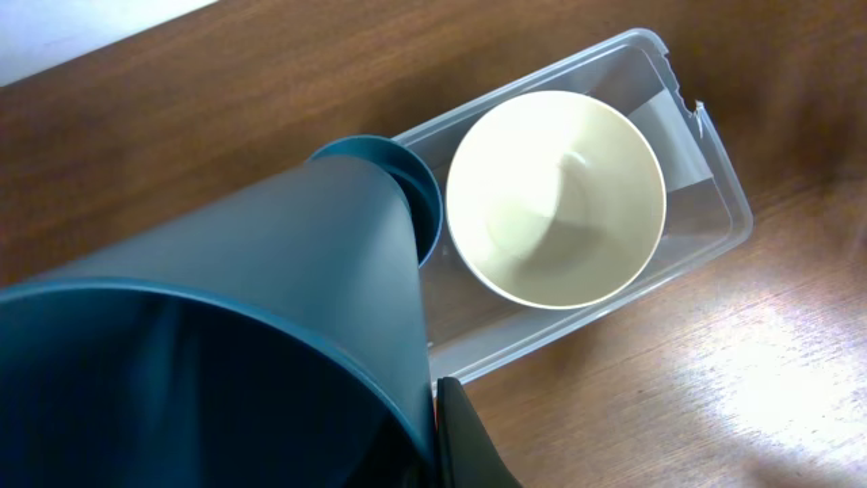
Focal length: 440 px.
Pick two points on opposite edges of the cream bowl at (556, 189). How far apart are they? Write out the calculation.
Real span: about 16.7 cm
Edge pixels: (555, 91), (555, 308)
Span in pixels = 308 - 91 = 217 px
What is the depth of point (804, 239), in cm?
43.0
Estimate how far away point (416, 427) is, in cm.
6.8
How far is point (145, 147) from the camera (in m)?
0.431
